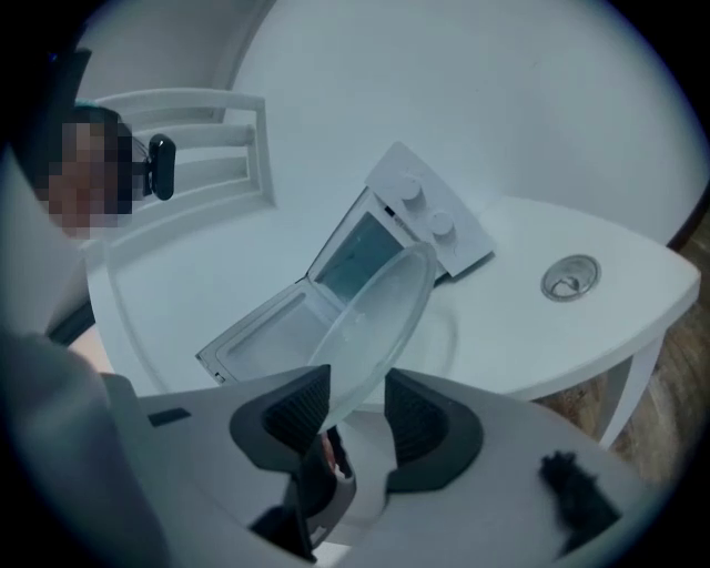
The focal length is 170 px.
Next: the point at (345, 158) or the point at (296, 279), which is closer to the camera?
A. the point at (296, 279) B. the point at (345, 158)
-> B. the point at (345, 158)
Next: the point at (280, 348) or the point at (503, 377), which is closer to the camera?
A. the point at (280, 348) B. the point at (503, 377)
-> B. the point at (503, 377)
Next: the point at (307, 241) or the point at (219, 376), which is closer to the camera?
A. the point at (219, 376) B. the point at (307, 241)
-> A. the point at (219, 376)
